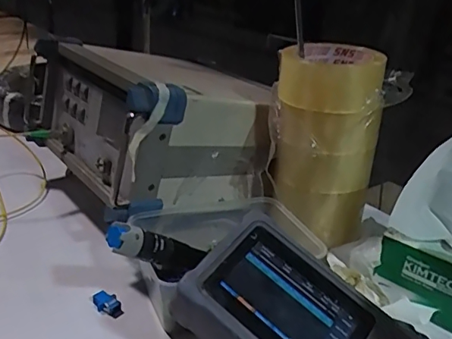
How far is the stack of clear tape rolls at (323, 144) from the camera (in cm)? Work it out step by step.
Opposite edges: (339, 43), (326, 246)
Actual size ≈ 22.8 cm
Apparent size = sqrt((339 - 326)^2 + (246 - 43)^2) = 203 px
Focal length ≈ 490 px
Depth = focal length * actual size / apparent size = 490 * 22.8 / 203 = 55.0 cm
